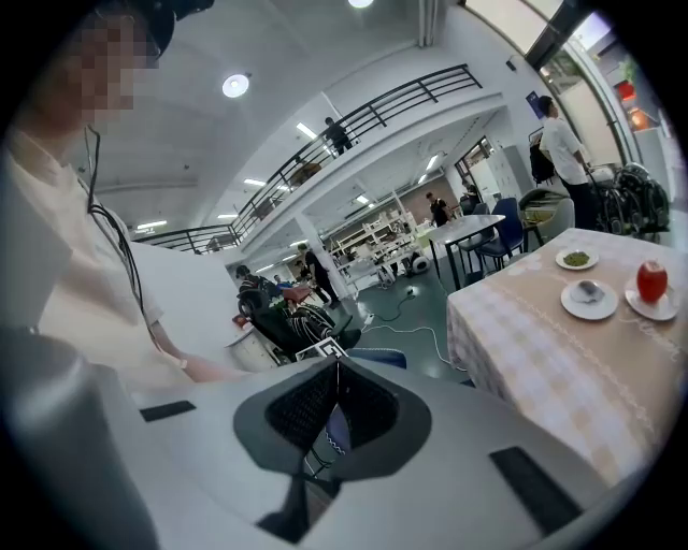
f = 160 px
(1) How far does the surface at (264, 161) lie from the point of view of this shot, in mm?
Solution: 3923 mm
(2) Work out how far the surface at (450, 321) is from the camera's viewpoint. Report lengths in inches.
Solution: 22.3 in
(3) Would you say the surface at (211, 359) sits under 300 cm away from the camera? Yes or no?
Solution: yes
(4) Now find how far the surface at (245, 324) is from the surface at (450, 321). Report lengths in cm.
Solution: 260.4 cm
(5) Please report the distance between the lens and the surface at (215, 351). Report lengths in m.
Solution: 1.704 m
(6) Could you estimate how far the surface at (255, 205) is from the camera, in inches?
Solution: 157.5 in
